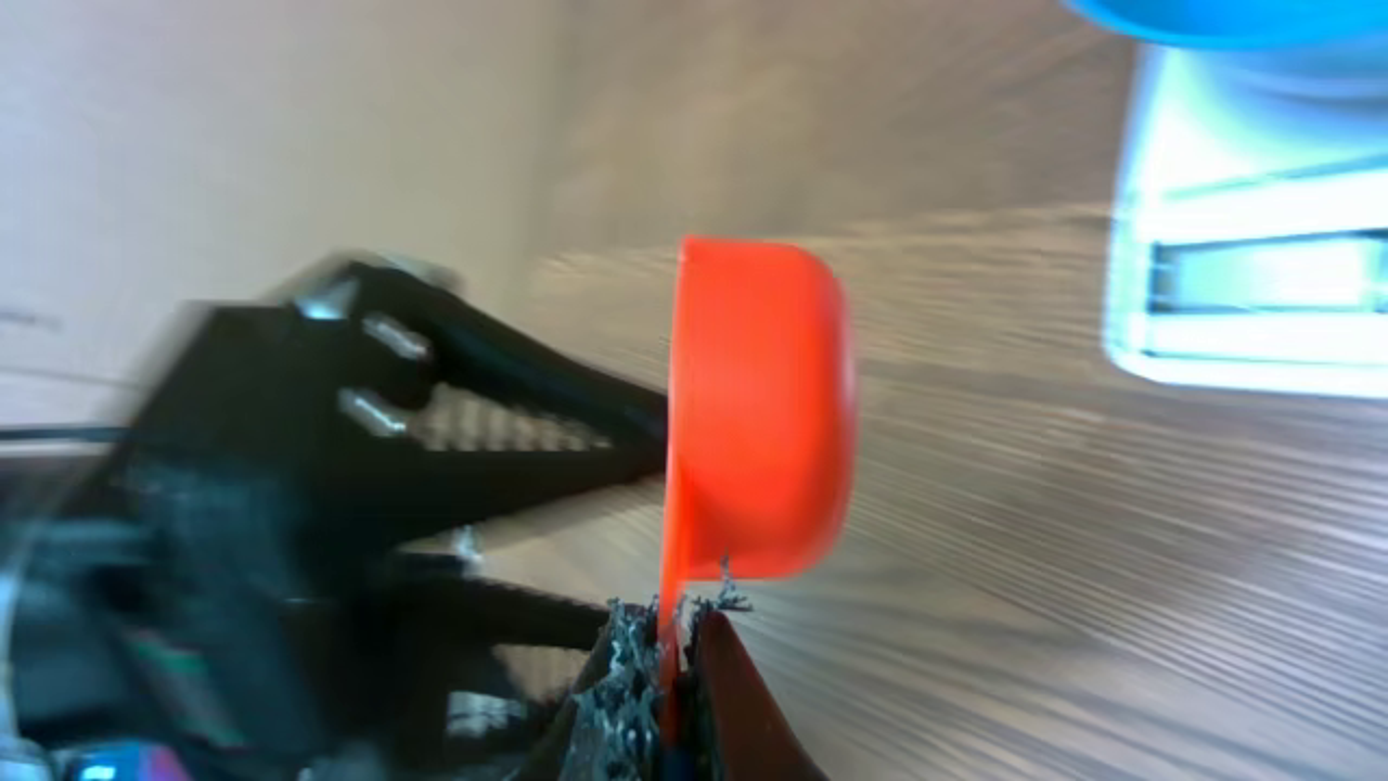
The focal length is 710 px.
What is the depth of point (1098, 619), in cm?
25.1
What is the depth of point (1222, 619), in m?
0.22
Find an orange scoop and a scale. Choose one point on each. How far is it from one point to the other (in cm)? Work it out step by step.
Orange scoop: pixel (760, 469), depth ~ 9.3 cm
Scale: pixel (1250, 215), depth ~ 21.3 cm
Difference in the image plane ~ 17.4 cm
Depth difference = 21.3 - 9.3 = 12.0 cm
Distance = sqrt(difference in the image plane**2 + depth difference**2) = sqrt(17.4**2 + 12.0**2) = 21.1 cm
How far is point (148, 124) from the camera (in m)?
0.64
